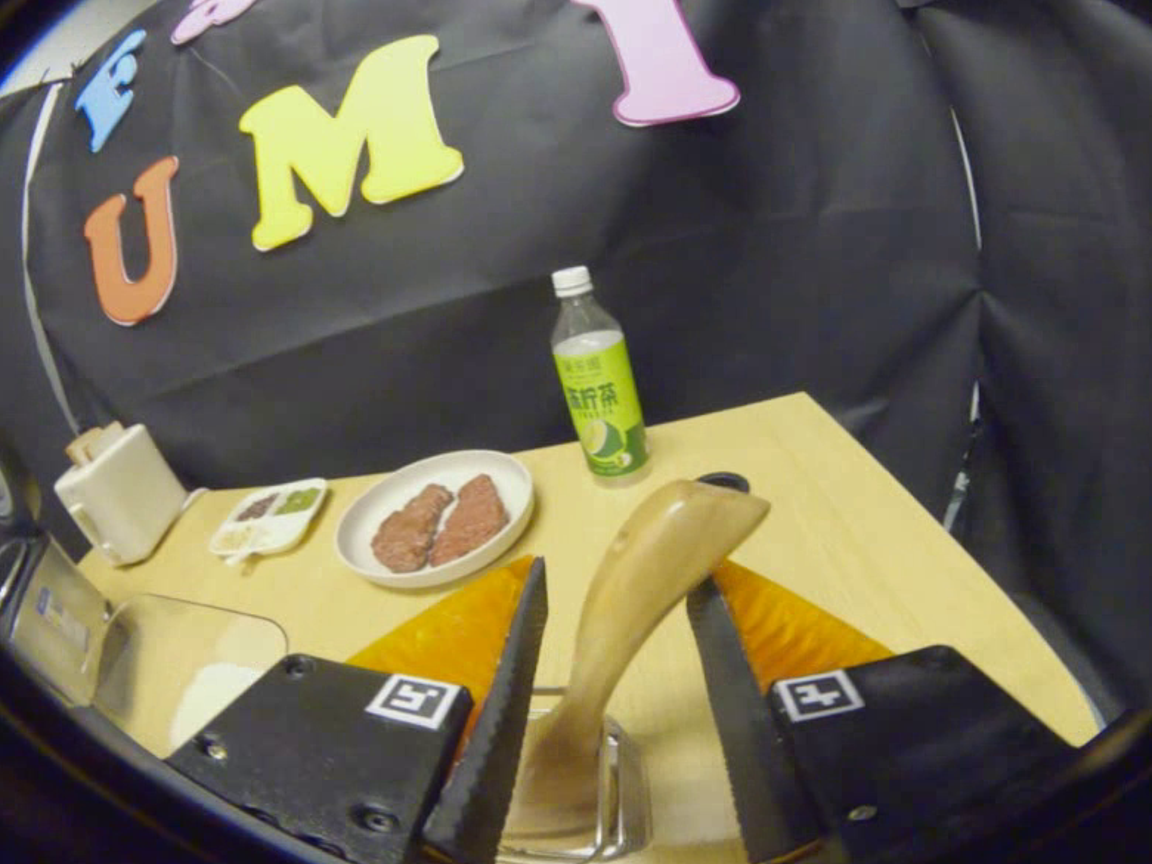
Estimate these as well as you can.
Is the breadth of the green-labelled bottle located at (597,378) smaller than 0.04 m? True or false?
=> False
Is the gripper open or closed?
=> The gripper is open, with a gap between its two jaws.
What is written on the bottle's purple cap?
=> The bottle's cap is white, not purple, and no writing can be made out on it.
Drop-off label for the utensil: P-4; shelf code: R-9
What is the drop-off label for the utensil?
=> The drop-off label for the utensil is P-4.
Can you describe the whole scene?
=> A gripper with black and orange fingers reaches over a light wood table, with a curved wooden utensil standing in a holder in front of it. On the table are a plate with two pieces of meat, a small divided dish, a drink bottle and a white toaster-like object. Behind the table hangs a black cloth-like backdrop with large colourful letters on it.
